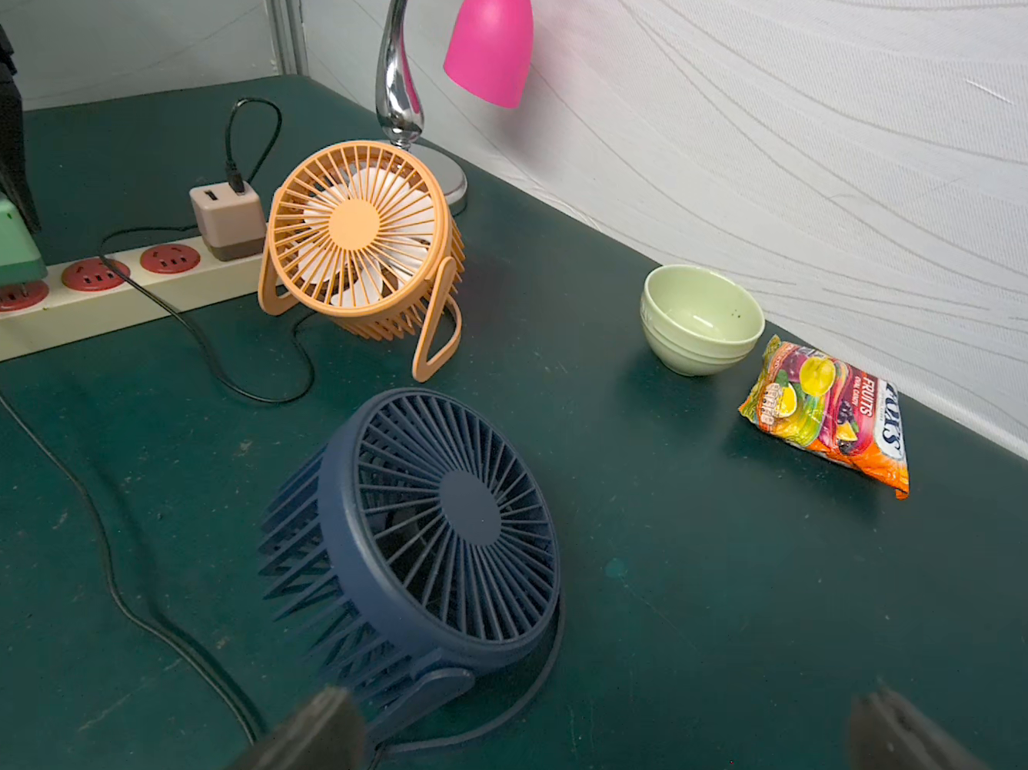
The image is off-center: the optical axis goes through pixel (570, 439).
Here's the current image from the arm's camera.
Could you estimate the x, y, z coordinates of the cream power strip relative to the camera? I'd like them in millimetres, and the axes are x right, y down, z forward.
(-351, -82, 354)
